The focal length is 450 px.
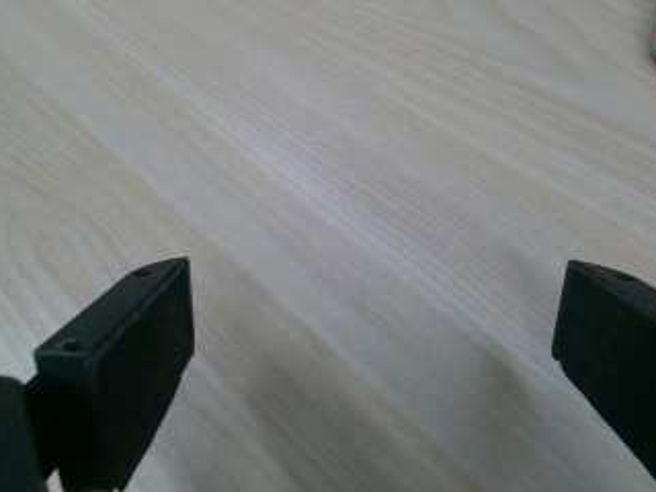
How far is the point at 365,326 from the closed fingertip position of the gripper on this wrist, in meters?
0.017

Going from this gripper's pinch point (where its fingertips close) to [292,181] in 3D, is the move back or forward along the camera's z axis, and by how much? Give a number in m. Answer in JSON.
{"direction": "forward", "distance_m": 0.033}

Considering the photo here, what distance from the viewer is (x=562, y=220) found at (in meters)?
0.134

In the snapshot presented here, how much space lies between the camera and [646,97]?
0.502ft

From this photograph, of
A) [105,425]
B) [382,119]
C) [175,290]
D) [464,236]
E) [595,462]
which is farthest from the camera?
[382,119]

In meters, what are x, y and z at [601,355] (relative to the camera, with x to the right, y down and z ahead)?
(0.050, 0.020, 0.080)

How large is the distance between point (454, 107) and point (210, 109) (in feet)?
0.284

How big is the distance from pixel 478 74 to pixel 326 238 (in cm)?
8.6

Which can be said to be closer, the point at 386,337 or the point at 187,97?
the point at 386,337

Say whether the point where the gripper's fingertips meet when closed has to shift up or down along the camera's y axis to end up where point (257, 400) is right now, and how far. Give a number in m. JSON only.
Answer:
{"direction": "down", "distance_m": 0.032}

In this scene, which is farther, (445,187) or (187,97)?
(187,97)

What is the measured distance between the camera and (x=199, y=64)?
0.559 ft

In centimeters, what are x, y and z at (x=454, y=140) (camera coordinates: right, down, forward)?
(4.2, -3.5, 14.9)

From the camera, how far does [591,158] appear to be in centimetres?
14.3

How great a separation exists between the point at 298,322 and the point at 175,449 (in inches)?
1.75

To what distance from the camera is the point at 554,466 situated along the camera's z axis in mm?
106

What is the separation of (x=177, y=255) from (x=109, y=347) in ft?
0.248

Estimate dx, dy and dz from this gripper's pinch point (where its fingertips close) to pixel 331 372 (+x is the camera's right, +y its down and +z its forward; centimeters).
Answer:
(-0.8, 2.5, 0.6)

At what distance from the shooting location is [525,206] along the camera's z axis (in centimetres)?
13.7

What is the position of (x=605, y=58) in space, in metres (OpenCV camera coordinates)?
(0.102, -0.069, 0.162)

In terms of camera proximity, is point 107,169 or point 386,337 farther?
point 107,169

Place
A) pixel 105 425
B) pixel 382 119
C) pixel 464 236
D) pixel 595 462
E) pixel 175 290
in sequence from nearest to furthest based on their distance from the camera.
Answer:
pixel 105 425, pixel 175 290, pixel 595 462, pixel 464 236, pixel 382 119

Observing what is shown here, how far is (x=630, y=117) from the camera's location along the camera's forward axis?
15.0 centimetres

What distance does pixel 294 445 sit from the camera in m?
0.110

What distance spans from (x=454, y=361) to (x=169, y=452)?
0.077 meters

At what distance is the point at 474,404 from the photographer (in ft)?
0.369

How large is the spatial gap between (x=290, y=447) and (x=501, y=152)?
0.111 meters
